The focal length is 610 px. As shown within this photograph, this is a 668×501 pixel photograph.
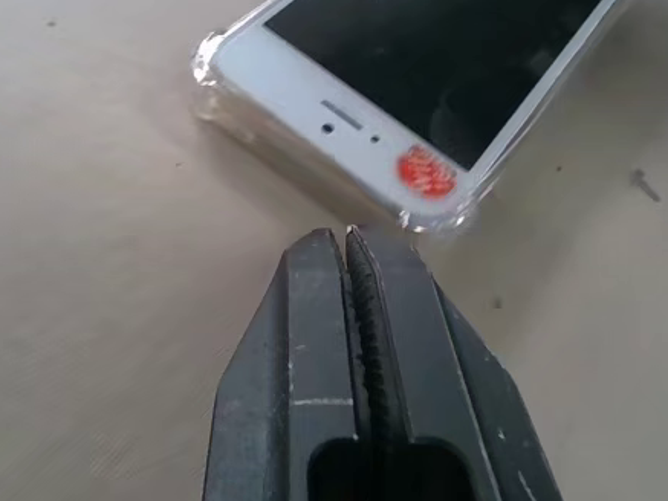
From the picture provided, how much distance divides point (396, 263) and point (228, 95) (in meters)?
0.06

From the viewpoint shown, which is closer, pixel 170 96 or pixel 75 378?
pixel 75 378

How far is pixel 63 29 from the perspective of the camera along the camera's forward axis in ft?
0.39

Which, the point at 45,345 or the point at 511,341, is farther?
the point at 511,341

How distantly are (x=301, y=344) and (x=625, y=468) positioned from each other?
0.07 metres

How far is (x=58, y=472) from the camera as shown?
0.266ft

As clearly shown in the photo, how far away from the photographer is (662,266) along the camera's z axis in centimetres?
13.4

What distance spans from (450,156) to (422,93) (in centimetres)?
1.5

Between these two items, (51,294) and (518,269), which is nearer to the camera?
(51,294)

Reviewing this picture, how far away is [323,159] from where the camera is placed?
0.368 ft

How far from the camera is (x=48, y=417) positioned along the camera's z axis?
84 mm

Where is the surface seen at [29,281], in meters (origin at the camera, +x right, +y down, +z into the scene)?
(-0.048, 0.005, 0.093)

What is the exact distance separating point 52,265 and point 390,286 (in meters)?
0.06

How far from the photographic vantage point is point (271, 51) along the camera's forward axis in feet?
0.39

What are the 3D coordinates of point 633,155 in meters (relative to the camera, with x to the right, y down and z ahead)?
(0.072, -0.023, 0.150)

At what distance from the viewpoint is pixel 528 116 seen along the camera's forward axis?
127 millimetres

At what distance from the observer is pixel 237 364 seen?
0.07 m

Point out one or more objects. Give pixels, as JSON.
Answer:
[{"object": "clear plastic phone case", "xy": [445, 220]}]
